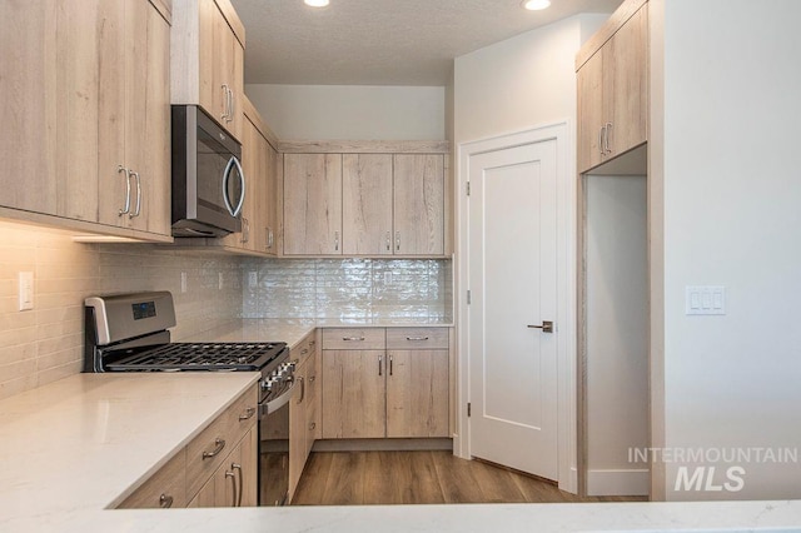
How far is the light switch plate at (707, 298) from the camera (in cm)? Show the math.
Edge pixels: (685, 300), (725, 300)
True size ≈ 15.3 cm
Size in the image = 725 − 685 = 40 px
Focal length ≈ 550 px
Depth = focal length × true size ÷ size in the image = 550 × 15.3 ÷ 40 = 210.4 cm
